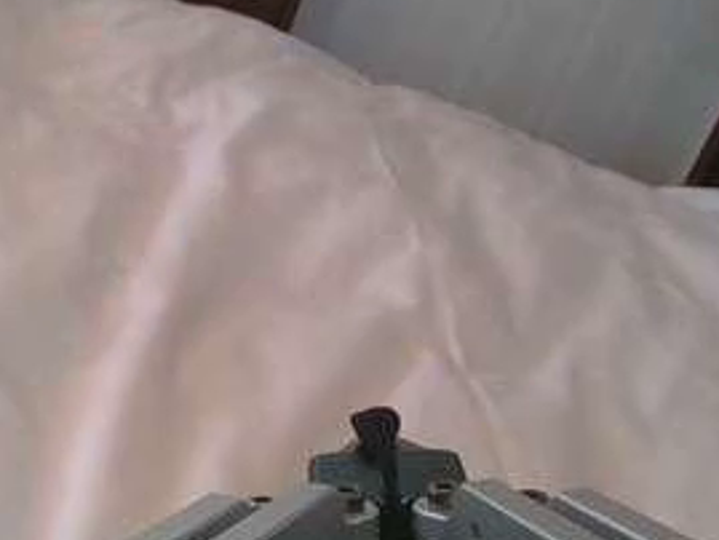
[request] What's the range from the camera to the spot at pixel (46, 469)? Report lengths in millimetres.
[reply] 399 millimetres
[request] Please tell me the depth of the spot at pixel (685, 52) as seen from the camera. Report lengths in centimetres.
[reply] 363 centimetres
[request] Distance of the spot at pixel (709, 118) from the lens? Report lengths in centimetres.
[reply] 374 centimetres
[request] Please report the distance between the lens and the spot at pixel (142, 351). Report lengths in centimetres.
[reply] 50 centimetres
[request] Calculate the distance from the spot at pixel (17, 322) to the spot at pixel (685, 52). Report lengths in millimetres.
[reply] 3491 millimetres
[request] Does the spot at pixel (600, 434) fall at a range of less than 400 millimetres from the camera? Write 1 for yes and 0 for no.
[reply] 0
